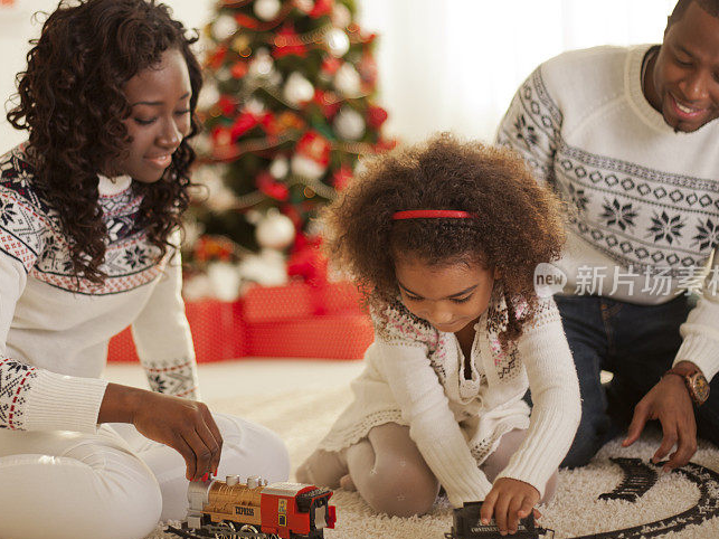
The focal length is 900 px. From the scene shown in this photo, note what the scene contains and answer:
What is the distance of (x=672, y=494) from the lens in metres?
1.32

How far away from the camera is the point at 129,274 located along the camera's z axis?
51.1 inches

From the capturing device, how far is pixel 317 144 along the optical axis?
126 inches

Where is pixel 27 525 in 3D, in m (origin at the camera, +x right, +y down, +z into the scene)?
(-0.41, 0.31, 1.09)

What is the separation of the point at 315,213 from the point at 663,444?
2.03 metres

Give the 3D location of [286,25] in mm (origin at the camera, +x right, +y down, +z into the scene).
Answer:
(-267, -895, 3298)

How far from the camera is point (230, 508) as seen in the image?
110 cm

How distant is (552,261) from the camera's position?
1242mm

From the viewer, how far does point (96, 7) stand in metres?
1.20

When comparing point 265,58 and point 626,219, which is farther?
point 265,58

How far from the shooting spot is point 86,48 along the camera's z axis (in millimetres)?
1167

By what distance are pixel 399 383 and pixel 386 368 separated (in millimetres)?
32

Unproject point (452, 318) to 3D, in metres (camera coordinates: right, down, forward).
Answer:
(0.12, 0.06, 1.16)

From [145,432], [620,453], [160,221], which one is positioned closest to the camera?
[145,432]

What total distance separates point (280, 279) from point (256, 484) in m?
2.76

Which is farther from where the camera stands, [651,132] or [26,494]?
[651,132]

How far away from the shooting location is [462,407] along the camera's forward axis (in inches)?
53.1

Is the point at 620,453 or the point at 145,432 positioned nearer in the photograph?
the point at 145,432

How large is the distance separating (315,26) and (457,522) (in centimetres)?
254

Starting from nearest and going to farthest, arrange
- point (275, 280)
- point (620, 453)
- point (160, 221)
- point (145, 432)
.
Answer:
point (145, 432) → point (160, 221) → point (620, 453) → point (275, 280)

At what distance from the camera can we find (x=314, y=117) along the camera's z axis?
3232mm

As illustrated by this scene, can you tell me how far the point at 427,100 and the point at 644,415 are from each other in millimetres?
2614

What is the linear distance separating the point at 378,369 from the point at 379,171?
0.36 metres
